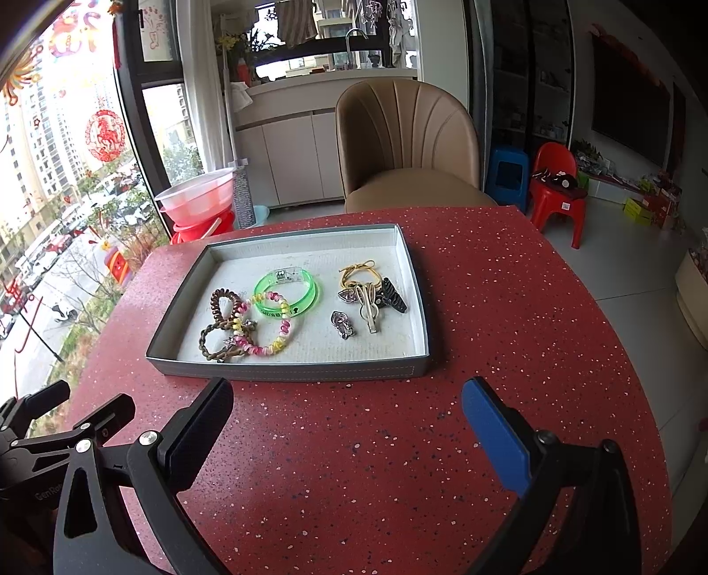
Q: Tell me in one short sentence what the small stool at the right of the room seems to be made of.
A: The stool seems to be made of plastic.
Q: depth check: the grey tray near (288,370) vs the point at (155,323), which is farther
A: point at (155,323)
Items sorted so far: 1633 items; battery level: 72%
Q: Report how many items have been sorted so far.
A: So far, 1633 items have been sorted.
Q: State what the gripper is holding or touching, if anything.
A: Nothing
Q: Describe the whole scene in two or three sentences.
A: A red speckled table holds a shallow grey tray with bracelets and other small accessories in it, and black gripper arms reach in from the bottom of the view. A tan padded chair stands on the far side of the table, with a counter and sink behind it. A large window on the left looks out on parked cars and tall buildings, and a dark TV screen hangs on the wall at the right.
